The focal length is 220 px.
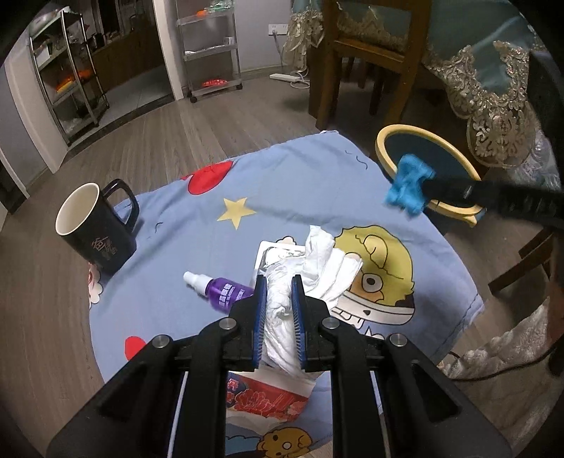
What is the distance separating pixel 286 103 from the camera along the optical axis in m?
1.000

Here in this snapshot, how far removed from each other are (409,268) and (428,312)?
0.215ft

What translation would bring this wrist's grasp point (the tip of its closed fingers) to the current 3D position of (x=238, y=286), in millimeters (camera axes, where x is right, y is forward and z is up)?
(-42, 88, -23)

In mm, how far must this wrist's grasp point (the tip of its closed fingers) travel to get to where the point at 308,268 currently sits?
21

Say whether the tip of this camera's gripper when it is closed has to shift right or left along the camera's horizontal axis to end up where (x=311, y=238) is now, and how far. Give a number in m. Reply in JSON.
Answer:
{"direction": "right", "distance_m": 0.020}

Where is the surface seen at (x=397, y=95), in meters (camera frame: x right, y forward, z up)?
(0.336, 0.462, 0.387)

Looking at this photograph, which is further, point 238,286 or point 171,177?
point 171,177

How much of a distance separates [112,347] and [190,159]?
2.381ft

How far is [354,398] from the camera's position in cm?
4.4

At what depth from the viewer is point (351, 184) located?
0.322 meters

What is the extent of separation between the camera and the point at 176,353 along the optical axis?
66 millimetres

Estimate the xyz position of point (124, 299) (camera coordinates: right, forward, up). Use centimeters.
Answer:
(-20.5, 22.2, -9.1)

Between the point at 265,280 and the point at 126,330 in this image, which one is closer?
the point at 265,280

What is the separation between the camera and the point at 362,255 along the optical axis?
26.2 cm

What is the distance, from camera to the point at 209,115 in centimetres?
96.3

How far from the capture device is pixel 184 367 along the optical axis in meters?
0.064

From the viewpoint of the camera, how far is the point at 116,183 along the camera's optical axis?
21.6cm

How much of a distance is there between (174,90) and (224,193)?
134.0 cm

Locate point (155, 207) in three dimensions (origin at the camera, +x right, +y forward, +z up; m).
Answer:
(-0.191, 0.295, 0.036)

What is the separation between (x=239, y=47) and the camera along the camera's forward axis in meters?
1.070

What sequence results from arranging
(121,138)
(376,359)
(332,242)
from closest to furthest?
(376,359), (332,242), (121,138)

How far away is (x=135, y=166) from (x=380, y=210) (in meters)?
0.947

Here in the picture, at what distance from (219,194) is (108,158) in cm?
103.6

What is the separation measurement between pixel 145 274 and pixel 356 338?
273 millimetres

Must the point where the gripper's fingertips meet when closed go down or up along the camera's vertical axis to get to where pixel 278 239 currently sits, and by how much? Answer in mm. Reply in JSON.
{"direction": "up", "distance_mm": 24}

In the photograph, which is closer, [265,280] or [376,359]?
[376,359]

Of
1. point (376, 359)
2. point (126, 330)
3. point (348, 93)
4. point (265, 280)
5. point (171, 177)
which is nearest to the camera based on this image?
point (376, 359)
